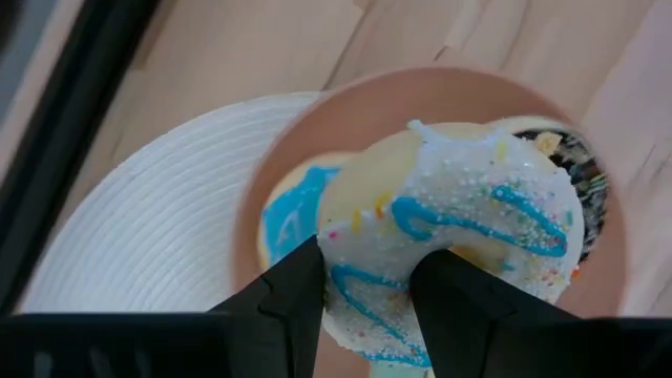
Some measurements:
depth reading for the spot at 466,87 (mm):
154
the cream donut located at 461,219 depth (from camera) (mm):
84
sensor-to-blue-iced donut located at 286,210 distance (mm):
153
